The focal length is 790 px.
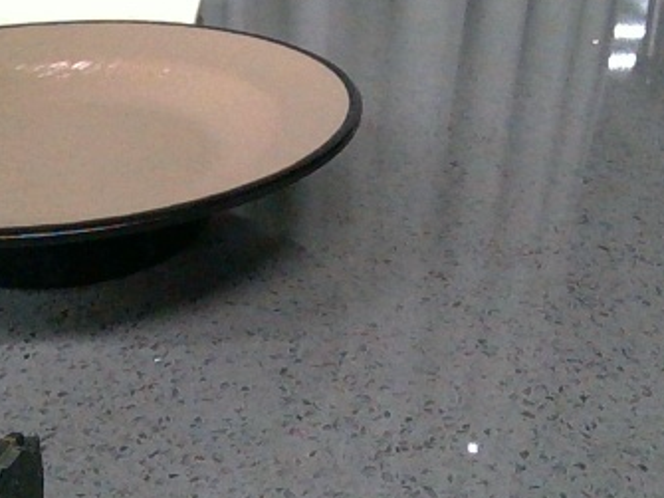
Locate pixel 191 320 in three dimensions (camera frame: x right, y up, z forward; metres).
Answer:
(-0.045, -0.023, 0.249)

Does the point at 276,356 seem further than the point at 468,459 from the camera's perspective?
Yes

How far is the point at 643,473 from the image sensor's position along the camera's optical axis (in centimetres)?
19.8

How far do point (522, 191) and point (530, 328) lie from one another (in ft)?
0.357

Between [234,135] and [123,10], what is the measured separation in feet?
1.111

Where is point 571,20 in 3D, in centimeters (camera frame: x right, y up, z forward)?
(18.6, 17.8, 63.4)

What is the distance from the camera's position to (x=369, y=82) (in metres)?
0.481

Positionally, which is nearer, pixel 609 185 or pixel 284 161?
pixel 284 161

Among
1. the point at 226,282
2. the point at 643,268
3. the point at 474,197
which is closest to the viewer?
the point at 226,282

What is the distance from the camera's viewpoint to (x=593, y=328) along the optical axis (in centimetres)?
25.5

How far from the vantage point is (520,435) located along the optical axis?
0.208 meters

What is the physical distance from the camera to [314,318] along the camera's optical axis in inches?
9.93

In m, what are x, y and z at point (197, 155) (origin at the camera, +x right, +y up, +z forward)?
(-0.053, 0.036, 0.306)

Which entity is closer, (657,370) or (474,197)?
(657,370)

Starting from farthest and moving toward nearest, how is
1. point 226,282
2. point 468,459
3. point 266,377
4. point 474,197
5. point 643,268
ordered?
point 474,197
point 643,268
point 226,282
point 266,377
point 468,459

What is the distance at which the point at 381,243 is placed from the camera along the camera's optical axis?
300 mm

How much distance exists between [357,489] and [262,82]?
0.197 metres

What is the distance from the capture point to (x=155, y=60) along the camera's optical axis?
1.197ft

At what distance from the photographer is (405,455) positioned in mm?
200

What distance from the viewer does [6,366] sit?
222 millimetres

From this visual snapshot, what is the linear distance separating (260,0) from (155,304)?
18.53 inches

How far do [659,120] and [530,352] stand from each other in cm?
24.6

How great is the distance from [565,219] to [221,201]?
16.2cm
